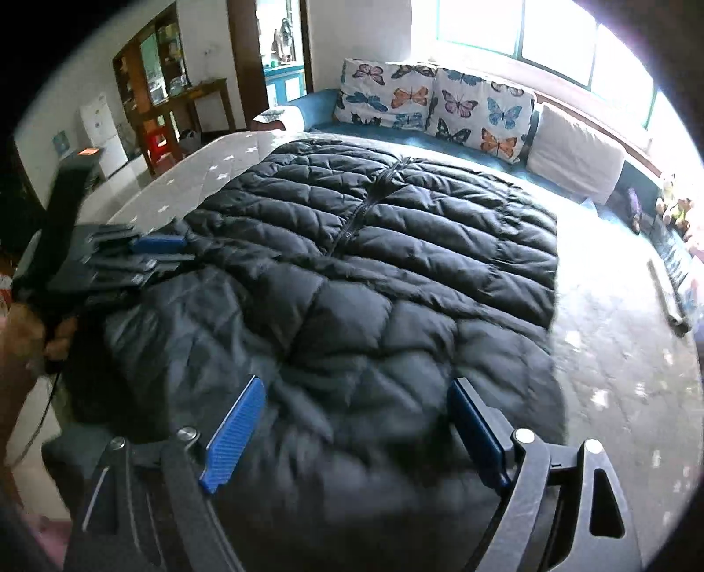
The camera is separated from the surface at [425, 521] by 9.5 centimetres.
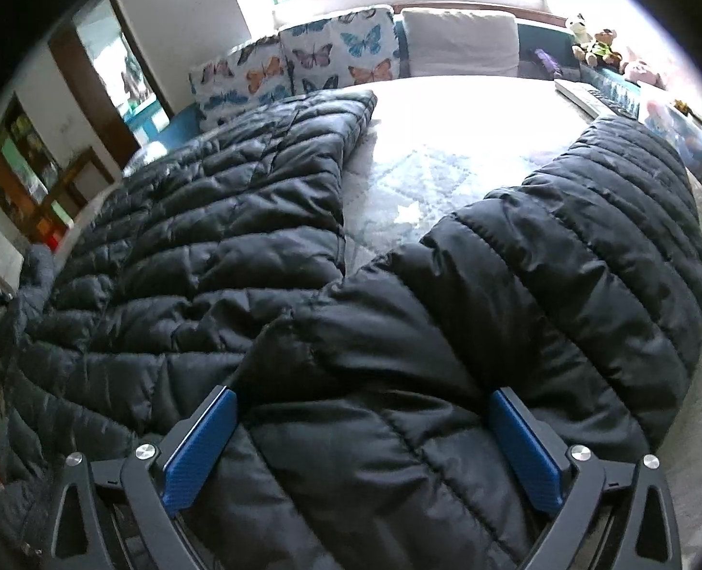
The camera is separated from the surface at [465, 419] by 8.4 centimetres.
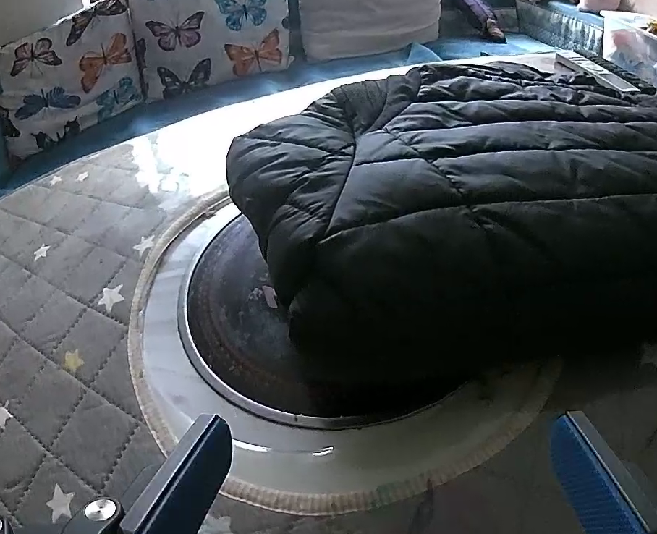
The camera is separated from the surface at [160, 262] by 41.4 centimetres.
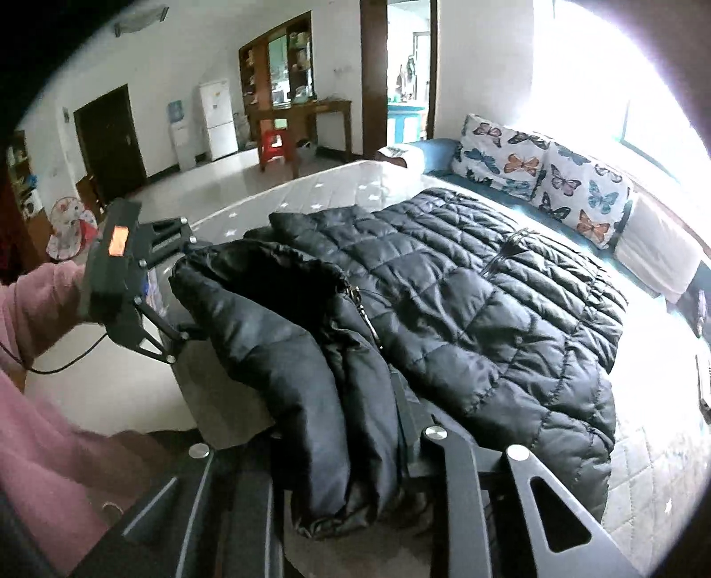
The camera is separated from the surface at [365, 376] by 10.7 centimetres.
